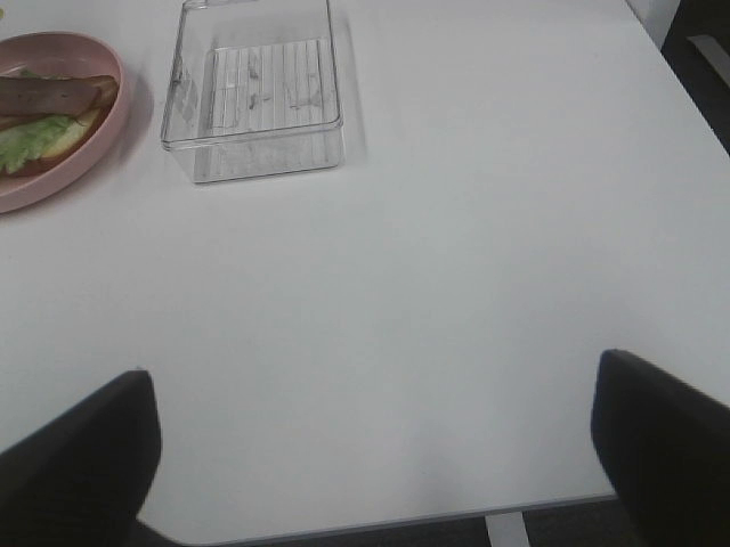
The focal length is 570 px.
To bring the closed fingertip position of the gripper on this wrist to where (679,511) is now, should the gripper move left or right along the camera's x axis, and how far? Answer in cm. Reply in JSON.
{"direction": "right", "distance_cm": 5.0}

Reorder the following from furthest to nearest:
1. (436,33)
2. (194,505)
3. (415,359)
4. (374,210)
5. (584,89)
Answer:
(436,33)
(584,89)
(374,210)
(415,359)
(194,505)

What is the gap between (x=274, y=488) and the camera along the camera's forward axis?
313mm

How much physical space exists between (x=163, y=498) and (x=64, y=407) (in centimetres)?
9.0

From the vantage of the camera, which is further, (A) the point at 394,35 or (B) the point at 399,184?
(A) the point at 394,35

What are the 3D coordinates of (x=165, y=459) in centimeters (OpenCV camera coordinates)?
(-11.3, 11.8, 32.6)

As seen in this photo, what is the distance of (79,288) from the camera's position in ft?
1.309

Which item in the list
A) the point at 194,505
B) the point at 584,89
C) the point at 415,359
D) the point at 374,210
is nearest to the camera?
the point at 194,505

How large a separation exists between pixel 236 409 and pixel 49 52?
0.404 m

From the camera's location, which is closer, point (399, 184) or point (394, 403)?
point (394, 403)

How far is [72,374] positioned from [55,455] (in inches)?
12.30

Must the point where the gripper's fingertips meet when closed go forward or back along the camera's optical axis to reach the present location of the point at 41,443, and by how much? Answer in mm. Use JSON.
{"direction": "back", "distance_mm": 32}

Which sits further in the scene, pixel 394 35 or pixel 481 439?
pixel 394 35

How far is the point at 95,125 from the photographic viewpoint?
18.43 inches

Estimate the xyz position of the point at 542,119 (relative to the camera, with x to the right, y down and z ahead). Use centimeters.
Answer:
(14.1, -10.6, 45.7)

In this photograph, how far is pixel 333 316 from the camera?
0.370 m

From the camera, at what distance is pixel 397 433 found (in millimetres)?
324

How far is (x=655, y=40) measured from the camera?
516mm

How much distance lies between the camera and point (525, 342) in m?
0.349

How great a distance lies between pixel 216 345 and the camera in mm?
365

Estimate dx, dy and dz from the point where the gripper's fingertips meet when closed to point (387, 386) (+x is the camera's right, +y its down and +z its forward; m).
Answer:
(0.013, 0.049, 0.219)

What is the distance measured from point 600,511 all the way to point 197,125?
39.8 centimetres

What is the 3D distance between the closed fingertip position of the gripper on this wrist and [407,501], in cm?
21.0

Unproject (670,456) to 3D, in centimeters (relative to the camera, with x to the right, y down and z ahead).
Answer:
(5.0, 3.3, 9.4)

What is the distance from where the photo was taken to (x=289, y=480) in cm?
31.4

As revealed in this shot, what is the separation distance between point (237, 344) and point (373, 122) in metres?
0.217
